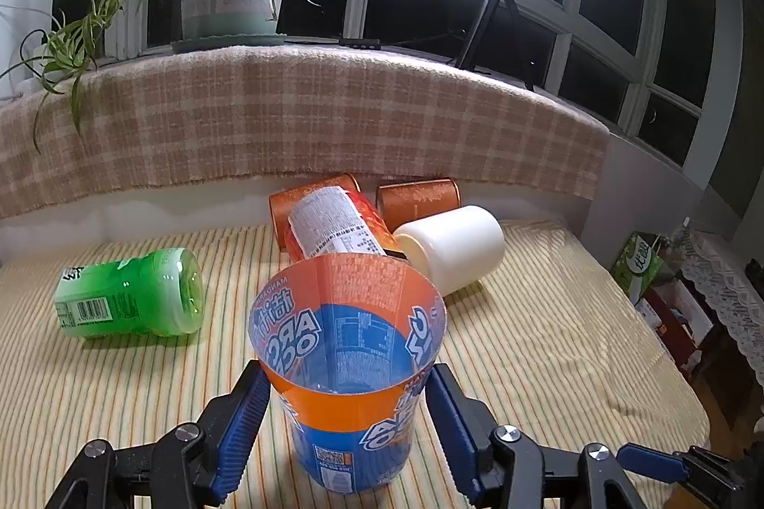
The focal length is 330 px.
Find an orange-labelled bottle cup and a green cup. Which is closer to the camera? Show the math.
Orange-labelled bottle cup: pixel (328, 226), depth: about 23.5 cm
Green cup: pixel (130, 292), depth: about 19.5 cm
Compare the depths: 19.5 < 23.5
Closer to the camera: green cup
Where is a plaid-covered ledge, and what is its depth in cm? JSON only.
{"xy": [291, 125], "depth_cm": 29.0}
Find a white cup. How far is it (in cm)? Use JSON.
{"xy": [451, 246], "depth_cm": 25.8}
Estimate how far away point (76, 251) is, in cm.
29.8
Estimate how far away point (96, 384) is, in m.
0.191
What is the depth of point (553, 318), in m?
0.295
